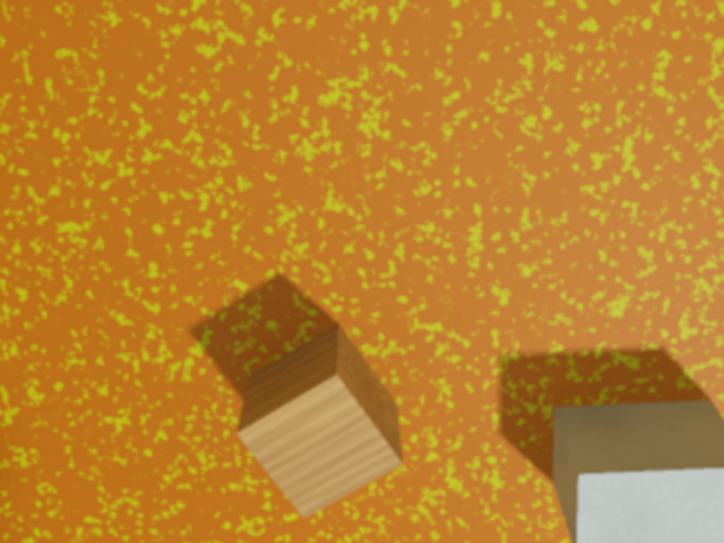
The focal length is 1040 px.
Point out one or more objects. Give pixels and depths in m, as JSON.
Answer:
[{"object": "cube", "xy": [320, 422], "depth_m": 0.239}, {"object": "block", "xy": [648, 479], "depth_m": 0.241}]

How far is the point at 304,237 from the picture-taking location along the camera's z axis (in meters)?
0.251

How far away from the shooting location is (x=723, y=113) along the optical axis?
24.1 cm

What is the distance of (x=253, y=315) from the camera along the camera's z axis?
0.259 m

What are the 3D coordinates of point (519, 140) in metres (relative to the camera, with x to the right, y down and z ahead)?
(0.037, -0.030, 0.243)

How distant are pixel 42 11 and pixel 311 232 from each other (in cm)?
7.9

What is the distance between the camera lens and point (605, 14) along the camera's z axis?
0.763 ft

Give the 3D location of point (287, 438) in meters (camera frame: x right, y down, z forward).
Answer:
(-0.017, 0.038, 0.240)

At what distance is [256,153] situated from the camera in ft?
0.799

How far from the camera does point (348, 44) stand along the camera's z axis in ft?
0.769

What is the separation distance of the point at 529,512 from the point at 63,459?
12.5cm

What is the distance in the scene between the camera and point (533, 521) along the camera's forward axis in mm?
282

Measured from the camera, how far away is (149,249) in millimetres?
252
